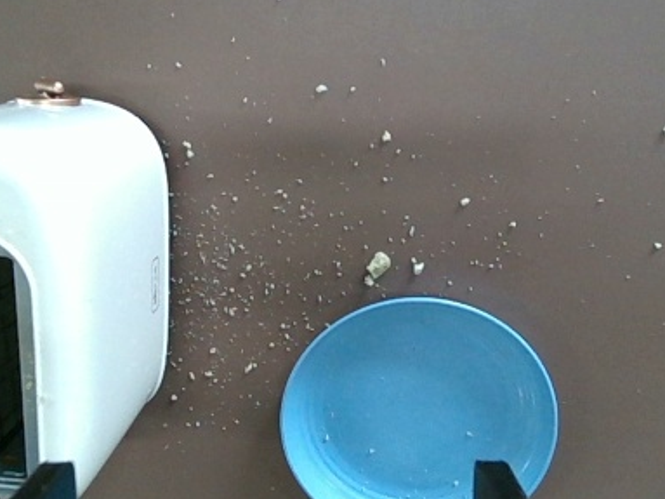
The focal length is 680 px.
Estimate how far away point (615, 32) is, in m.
0.430
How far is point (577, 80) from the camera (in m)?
0.439
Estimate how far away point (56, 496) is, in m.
0.138
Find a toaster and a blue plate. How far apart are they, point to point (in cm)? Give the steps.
Toaster: pixel (30, 200), depth: about 31.5 cm
Blue plate: pixel (415, 388), depth: about 49.5 cm
Gap across the image: about 24.5 cm
Depth gap = 49.5 - 31.5 = 18.0 cm
Distance = sqrt(gap across the image^2 + depth gap^2) = sqrt(24.5^2 + 18.0^2) = 30.4 cm
